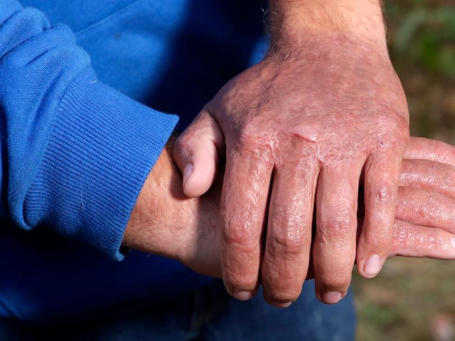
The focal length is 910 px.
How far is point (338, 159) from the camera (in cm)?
50.2
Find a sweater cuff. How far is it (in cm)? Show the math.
Location: (96, 164)
Opposite edges: (70, 235), (121, 93)
Size in the image = sqrt((121 - 70)^2 + (235 - 93)^2) = 151 px
Physical size ≈ 8.5 cm
Distance = focal length * physical size / size in the image = 910 * 8.5 / 151 = 51.2 cm
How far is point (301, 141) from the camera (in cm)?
50.2
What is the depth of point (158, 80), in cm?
62.1
